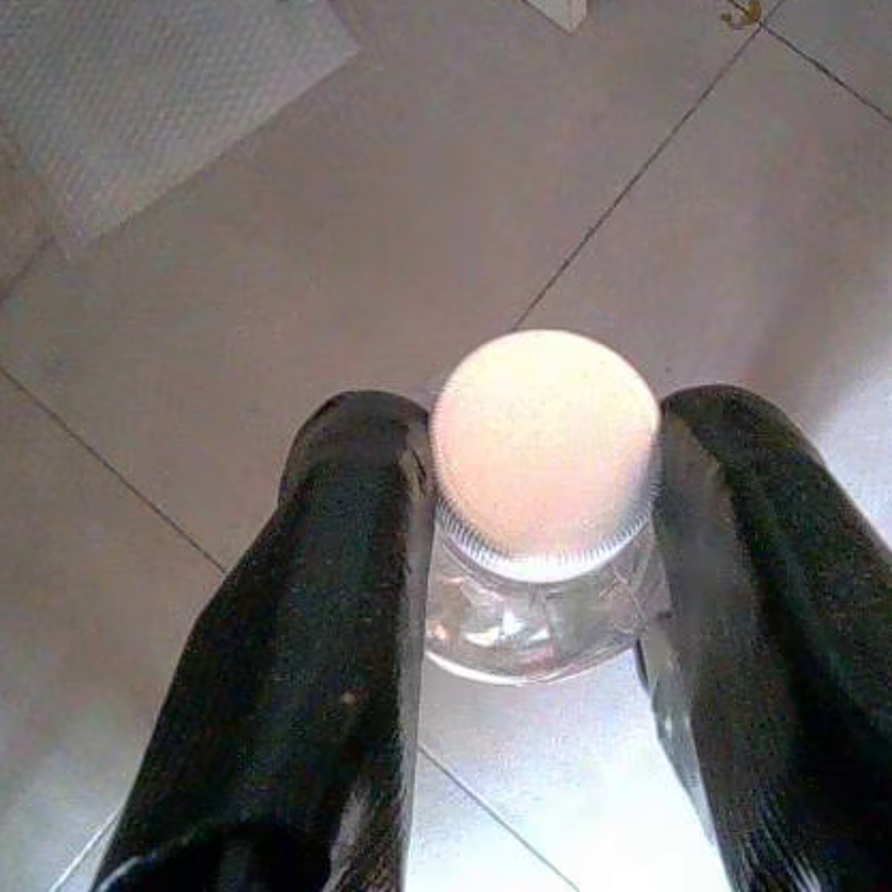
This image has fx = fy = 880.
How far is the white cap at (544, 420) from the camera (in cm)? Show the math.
Actual span ≈ 2.8 cm
Edge pixels: (544, 332), (544, 580)
Span in the image = 580 - 332 = 248 px
Depth = focal length · actual span / span in the image = 880 · 2.8 / 248 = 9.9 cm
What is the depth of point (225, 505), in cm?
68.9
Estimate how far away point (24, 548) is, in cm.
72.1
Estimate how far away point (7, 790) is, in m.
0.72
